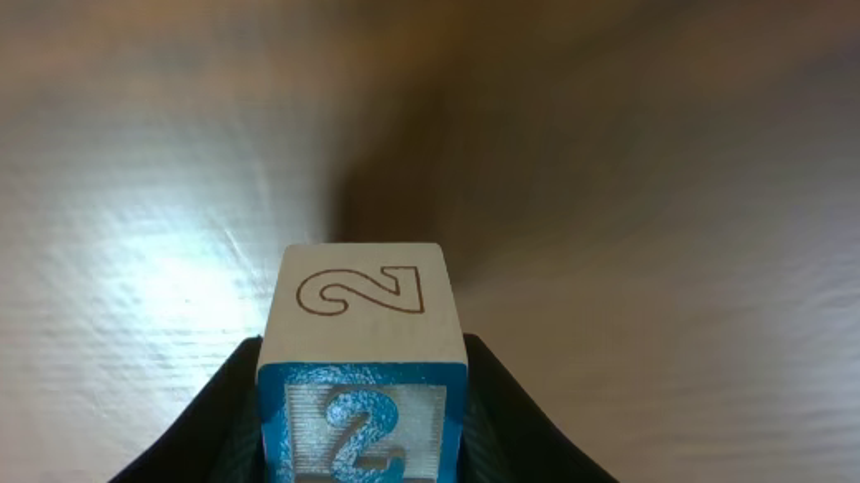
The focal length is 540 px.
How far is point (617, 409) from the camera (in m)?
0.133
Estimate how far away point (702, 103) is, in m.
0.108
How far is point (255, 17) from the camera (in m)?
0.107
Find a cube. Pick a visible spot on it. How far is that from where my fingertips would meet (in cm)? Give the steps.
Where the fingertips would meet: at (351, 380), depth ≈ 9.5 cm
Cube: at (363, 359), depth ≈ 7.3 cm
Forward = object depth − fingertip depth = 7.3 − 9.5 = -2.2 cm
Right of the fingertips ≈ 0.2 cm
Down from the fingertips ≈ -1.1 cm
Straight-line distance = √(forward² + right² + down²) = √((-2.2)² + 0.2² + (-1.1)²) = 2.5 cm
